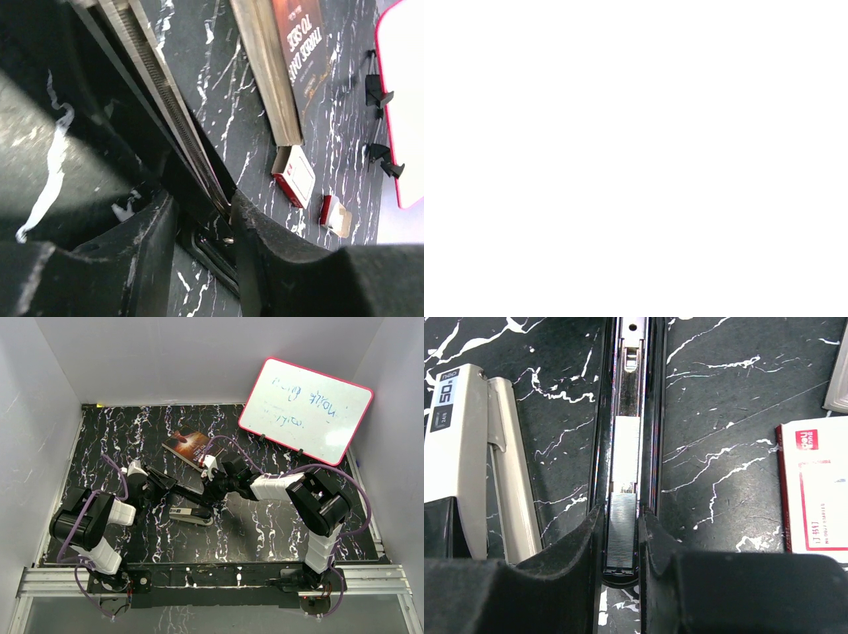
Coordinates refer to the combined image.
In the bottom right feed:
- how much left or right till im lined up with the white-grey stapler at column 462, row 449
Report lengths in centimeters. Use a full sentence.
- The lateral offset of the white-grey stapler at column 462, row 449 from the gripper fingertips is 7.8 cm to the left.
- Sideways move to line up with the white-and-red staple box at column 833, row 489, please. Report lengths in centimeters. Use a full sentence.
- Measured sideways from the fingers, the position of the white-and-red staple box at column 833, row 489 is 9.9 cm to the right.
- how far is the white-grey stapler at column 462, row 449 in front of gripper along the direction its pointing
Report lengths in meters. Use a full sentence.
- In the gripper's forward direction, the gap from the tips to the white-grey stapler at column 462, row 449 measures 0.020 m.
